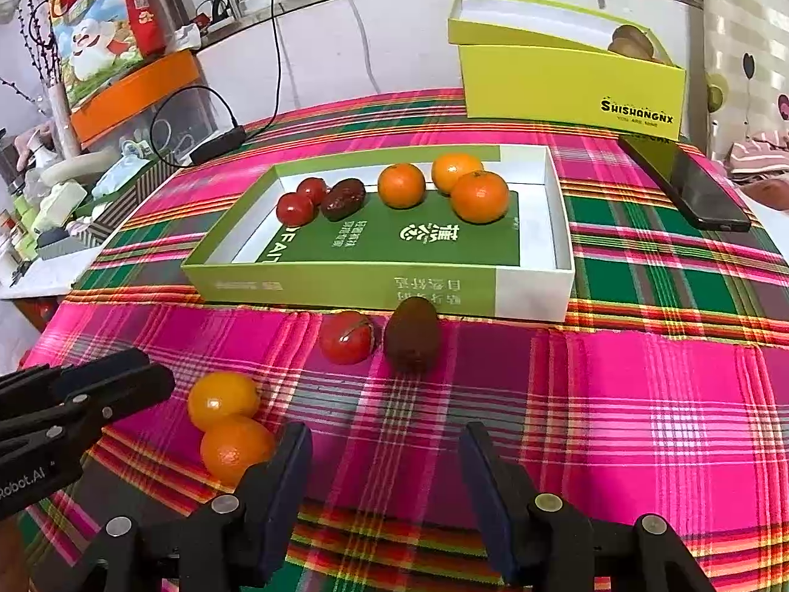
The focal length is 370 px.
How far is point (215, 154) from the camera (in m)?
0.511
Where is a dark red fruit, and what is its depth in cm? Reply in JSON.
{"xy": [344, 198], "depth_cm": 27.1}
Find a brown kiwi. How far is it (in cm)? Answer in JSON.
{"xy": [410, 333], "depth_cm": 17.3}
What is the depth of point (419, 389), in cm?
17.7
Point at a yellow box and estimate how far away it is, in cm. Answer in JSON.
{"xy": [566, 90], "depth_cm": 31.4}
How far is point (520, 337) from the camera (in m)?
0.181
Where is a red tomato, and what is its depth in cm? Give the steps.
Position in the image: (347, 336)
Edge pixels: (319, 338), (376, 338)
Span in pixels = 376 − 319 = 57 px
Real span ≈ 2.9 cm
Depth = focal length × real span / span in pixels = 370 × 2.9 / 57 = 18.8 cm
